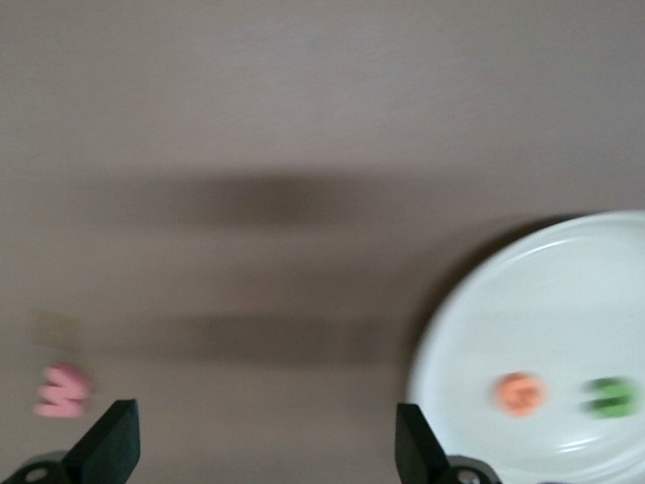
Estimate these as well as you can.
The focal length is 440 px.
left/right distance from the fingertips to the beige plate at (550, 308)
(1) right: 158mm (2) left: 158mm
1
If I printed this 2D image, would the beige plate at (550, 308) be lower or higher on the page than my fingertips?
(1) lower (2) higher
2
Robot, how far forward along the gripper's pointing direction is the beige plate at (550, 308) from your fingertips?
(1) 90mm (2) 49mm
1
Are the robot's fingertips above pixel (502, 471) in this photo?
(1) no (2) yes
2
